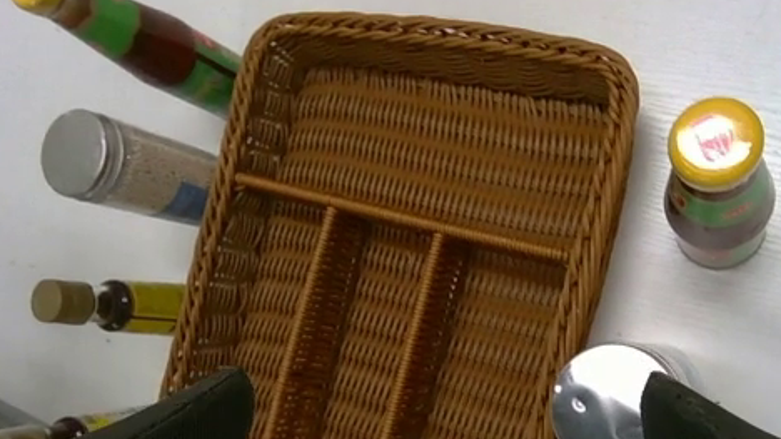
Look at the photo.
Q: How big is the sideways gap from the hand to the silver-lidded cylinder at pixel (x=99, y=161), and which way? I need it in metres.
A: Should be 0.230 metres to the left.
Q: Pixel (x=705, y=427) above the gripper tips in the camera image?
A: No.
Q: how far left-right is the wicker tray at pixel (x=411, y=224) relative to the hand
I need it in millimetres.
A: Approximately 35 millimetres to the left.
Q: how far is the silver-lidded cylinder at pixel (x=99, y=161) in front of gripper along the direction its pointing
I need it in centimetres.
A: 24.6 centimetres in the pointing direction.
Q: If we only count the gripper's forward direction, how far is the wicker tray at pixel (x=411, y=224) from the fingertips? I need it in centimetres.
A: About 22.7 centimetres along the axis.
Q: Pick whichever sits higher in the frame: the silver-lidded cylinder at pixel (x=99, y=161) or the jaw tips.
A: In the frame, the silver-lidded cylinder at pixel (x=99, y=161) appears higher than the jaw tips.
